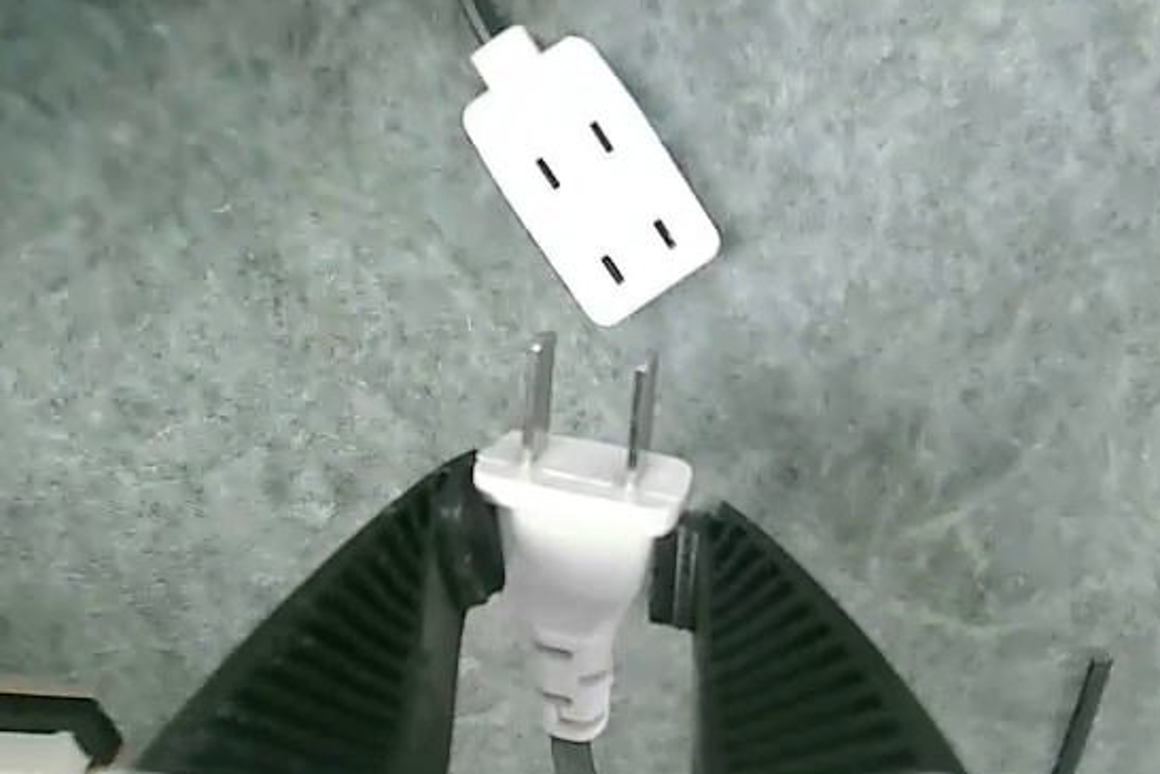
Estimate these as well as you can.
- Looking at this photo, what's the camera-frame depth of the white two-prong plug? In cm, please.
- ~12.4 centimeters.
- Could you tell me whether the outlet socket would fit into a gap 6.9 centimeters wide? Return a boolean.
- True
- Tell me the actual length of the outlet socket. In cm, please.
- ~5.5 centimeters.
